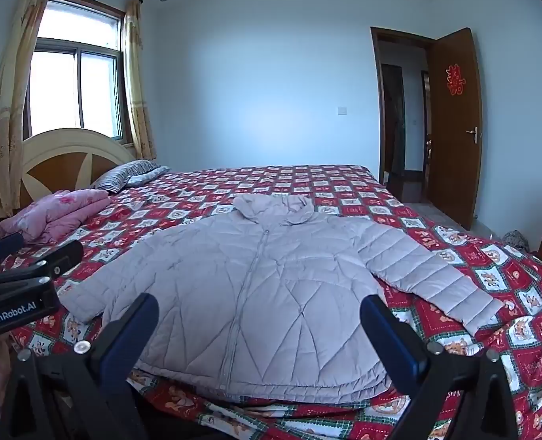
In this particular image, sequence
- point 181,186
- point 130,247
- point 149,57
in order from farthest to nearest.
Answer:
point 149,57 > point 181,186 > point 130,247

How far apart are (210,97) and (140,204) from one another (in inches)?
75.15

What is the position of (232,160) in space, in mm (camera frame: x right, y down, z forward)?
(-425, -670, 2659)

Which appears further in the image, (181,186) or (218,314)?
(181,186)

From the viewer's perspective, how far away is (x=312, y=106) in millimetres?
2352

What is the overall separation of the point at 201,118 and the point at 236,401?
274.2cm

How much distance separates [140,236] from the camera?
2.383 feet

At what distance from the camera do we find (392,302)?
38.9cm

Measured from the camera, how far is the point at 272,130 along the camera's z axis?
249.3cm

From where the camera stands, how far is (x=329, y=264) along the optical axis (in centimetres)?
43.2

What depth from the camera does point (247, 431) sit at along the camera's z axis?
0.698 feet

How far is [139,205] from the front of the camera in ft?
3.320

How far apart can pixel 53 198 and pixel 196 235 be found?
838 millimetres

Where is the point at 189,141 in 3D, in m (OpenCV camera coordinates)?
(-0.936, -0.924, 2.615)

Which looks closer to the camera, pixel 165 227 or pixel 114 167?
pixel 165 227

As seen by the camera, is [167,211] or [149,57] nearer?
[167,211]

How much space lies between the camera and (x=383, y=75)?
11.127ft

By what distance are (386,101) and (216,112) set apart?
298.2 centimetres

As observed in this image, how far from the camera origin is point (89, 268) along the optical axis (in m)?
0.526

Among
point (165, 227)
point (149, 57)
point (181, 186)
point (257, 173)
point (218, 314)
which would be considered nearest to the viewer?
point (218, 314)

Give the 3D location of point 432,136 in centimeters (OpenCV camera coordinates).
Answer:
(199.7, -102.7, 237.7)

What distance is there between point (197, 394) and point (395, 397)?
0.288 metres

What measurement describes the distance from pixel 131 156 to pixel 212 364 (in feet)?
7.153
